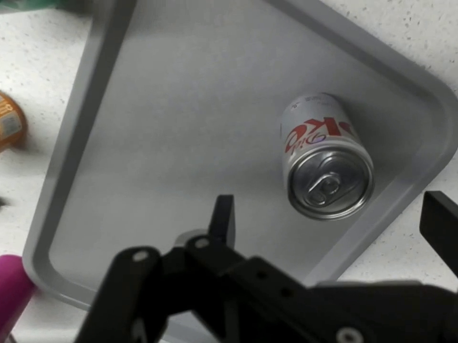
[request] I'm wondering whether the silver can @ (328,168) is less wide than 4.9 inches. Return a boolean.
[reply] true
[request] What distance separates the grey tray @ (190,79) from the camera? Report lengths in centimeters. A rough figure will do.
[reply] 30 centimeters
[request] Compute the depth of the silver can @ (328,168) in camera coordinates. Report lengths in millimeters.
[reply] 215 millimeters
